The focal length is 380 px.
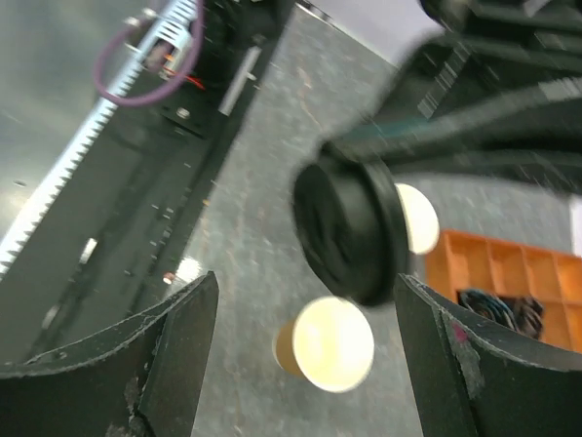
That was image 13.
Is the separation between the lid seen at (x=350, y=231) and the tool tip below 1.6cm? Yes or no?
No.

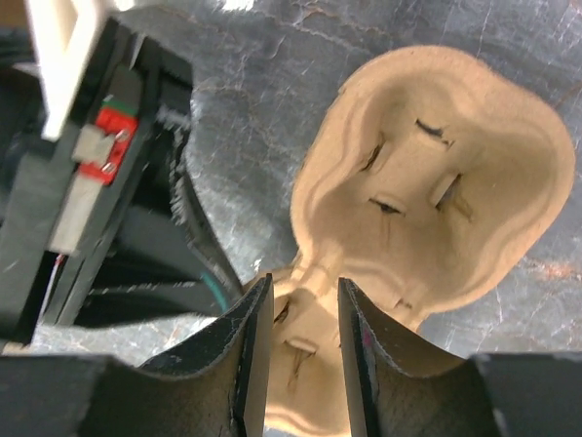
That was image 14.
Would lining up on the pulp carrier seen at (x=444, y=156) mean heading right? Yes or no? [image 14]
Yes.

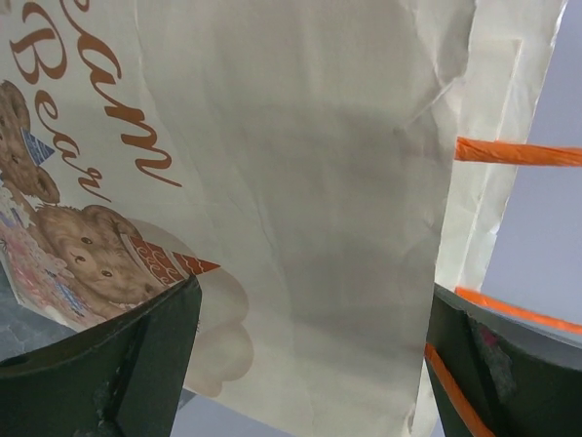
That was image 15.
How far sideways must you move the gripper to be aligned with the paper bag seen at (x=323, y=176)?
Right 0.5cm.

